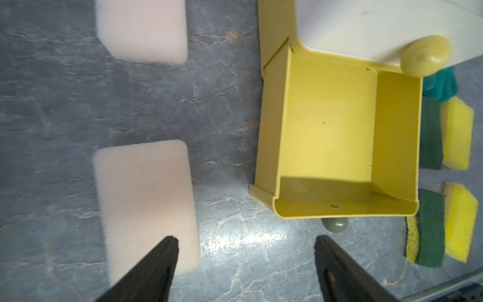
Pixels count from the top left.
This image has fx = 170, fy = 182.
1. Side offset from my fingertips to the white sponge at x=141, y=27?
It comes to 10.1 cm left.
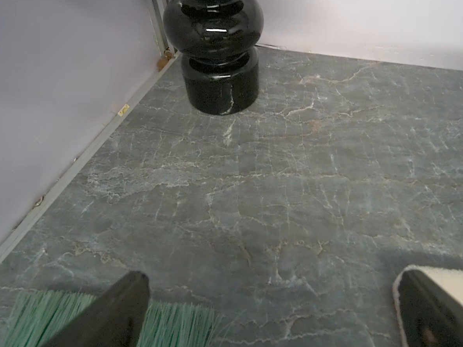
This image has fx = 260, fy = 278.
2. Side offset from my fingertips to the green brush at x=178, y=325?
It comes to 5.8 cm left.
